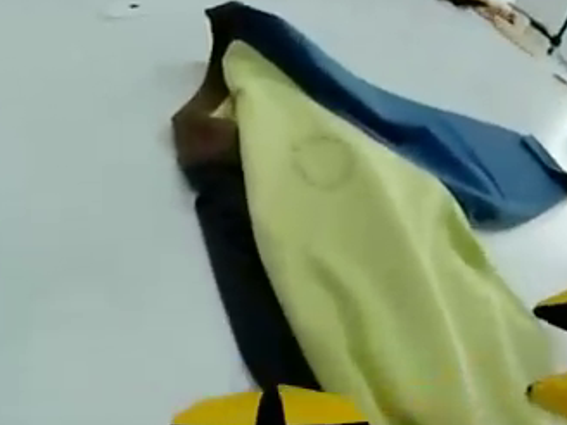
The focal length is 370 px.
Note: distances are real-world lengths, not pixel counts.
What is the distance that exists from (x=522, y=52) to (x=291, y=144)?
109.6 centimetres

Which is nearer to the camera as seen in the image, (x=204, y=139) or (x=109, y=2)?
(x=204, y=139)

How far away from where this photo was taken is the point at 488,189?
0.807 ft

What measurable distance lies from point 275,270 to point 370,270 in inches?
1.55

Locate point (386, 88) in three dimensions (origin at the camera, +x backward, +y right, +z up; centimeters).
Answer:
(-29.8, 9.0, 10.7)

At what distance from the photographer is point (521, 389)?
5.14 inches

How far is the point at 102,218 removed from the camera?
0.143 m

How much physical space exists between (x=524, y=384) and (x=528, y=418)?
2.0cm

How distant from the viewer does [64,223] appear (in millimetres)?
136

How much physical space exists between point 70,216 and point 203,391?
0.301 ft

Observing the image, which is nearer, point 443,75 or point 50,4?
point 50,4

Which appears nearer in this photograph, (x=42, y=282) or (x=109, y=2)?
(x=42, y=282)

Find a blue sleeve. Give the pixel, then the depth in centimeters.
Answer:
[452, 149], 25.6 centimeters

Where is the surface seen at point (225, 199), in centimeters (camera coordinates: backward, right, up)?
(-16.1, -2.6, 0.6)

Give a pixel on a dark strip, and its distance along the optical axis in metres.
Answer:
[235, 270], 0.146 metres

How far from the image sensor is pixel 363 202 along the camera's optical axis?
0.551ft

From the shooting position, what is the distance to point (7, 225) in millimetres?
125

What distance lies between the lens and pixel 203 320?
13.1 cm

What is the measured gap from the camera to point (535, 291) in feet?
0.662
